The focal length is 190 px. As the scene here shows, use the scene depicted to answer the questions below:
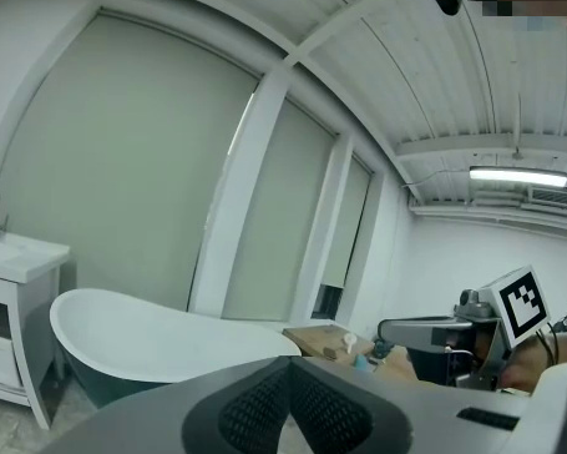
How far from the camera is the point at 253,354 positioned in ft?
3.47

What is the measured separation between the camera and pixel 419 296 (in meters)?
2.71

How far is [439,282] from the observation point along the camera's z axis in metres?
2.56

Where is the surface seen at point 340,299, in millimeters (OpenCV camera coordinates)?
(780, 970, 2336)

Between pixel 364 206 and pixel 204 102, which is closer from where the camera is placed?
pixel 204 102

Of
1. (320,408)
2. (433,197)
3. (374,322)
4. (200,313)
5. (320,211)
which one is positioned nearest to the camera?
(320,408)

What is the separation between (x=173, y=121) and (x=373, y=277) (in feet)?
9.08

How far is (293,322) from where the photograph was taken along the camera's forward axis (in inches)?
67.83

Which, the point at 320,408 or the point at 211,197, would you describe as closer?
the point at 320,408

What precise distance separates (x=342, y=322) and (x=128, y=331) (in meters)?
2.32

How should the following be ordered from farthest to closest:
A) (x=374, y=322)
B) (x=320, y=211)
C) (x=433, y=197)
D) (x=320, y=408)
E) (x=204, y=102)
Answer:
(x=433, y=197)
(x=374, y=322)
(x=320, y=211)
(x=204, y=102)
(x=320, y=408)

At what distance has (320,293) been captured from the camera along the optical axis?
7.686 feet

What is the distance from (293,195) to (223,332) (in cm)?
131.4

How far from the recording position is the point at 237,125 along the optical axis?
144.8 centimetres

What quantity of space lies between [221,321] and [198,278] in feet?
1.08

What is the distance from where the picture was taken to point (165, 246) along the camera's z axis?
1.15 m

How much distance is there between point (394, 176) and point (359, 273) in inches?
64.53

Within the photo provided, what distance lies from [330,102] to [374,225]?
5.106 ft

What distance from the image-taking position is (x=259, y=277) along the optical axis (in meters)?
1.59

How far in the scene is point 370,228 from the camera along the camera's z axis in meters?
2.40

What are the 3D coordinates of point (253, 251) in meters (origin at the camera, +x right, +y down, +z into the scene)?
(-0.251, 0.200, 1.553)

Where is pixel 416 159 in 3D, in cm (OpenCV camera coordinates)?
(169.0, -93.6, 211.8)

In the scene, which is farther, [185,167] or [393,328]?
[185,167]
